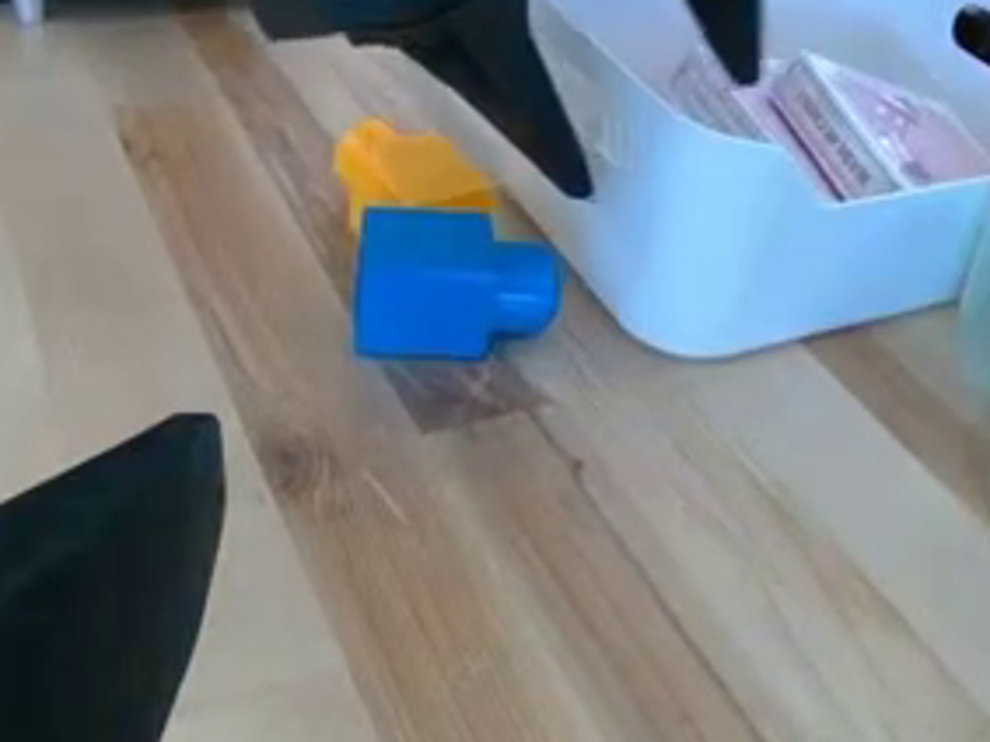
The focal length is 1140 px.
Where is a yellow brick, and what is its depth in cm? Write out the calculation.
Pixel: (414, 169)
Endpoints: (339, 181), (470, 161)
Span in pixels = √((470 - 339)² + (181 - 161)²) = 133 px
Real span ≈ 4.5 cm
Distance from the camera = focal length × real span / span in pixels = 1140 × 4.5 / 133 = 38.6 cm
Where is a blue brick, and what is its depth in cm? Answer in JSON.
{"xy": [449, 288], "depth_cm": 31.8}
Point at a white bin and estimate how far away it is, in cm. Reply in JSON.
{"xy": [753, 253], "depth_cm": 32.8}
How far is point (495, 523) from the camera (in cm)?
28.6
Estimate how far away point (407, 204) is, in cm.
34.9
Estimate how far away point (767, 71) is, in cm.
41.2
